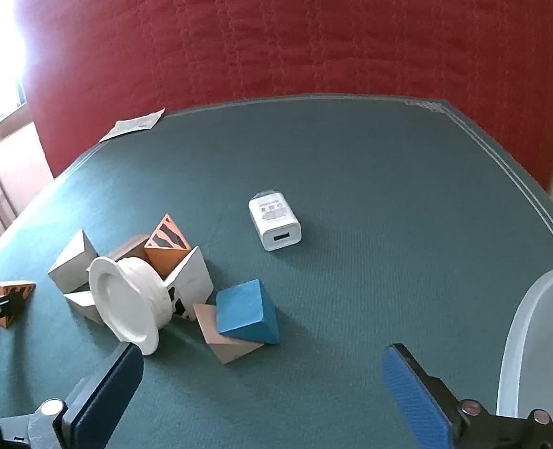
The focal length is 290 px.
(1) What's the camera's distance to the surface at (395,404)? Answer in millimetres.
Solution: 119
(2) Does the surface at (459,181) lie beyond 400 mm of the camera? Yes or no?
Solution: no
(3) closer one? the surface at (154,36) / the surface at (398,414)
Solution: surface at (398,414)
(4) Is the surface at (421,422) less than 33 mm out from the lens? Yes or no?
Solution: no
